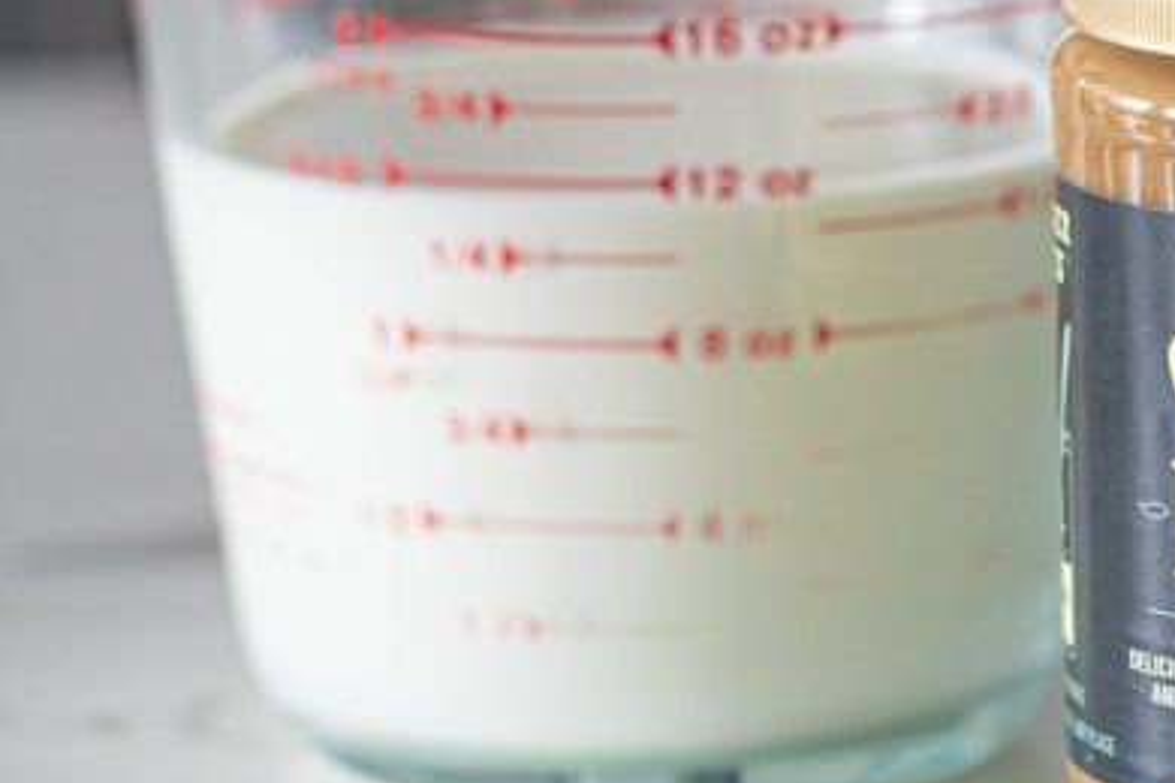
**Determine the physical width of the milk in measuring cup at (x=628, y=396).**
91 millimetres

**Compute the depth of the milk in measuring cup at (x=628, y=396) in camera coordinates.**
683 millimetres

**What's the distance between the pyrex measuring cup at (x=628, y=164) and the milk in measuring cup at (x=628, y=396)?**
30 millimetres

